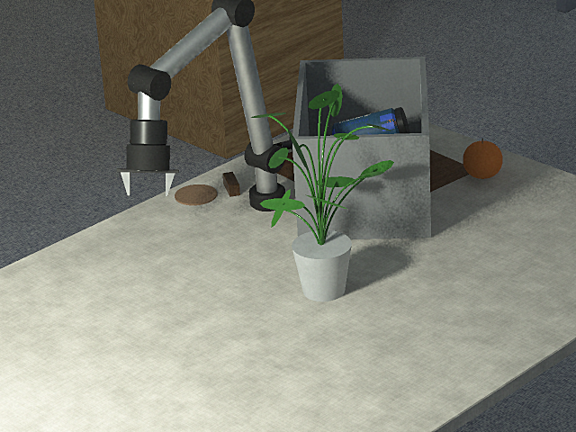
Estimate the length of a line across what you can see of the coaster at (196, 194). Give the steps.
True size ~ 8.6 cm
Edge pixels: (175, 194), (216, 194)
Size in the image = 216 - 175 = 41 px
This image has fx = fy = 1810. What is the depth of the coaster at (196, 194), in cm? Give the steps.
Depth = focal length * true size / size in the image = 1810 * 8.6 / 41 = 379.7 cm
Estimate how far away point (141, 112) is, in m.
3.383
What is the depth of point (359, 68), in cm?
376.3
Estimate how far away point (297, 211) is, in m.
3.510
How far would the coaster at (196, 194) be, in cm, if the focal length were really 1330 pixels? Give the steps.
Depth = focal length * true size / size in the image = 1330 * 8.6 / 41 = 279.0 cm
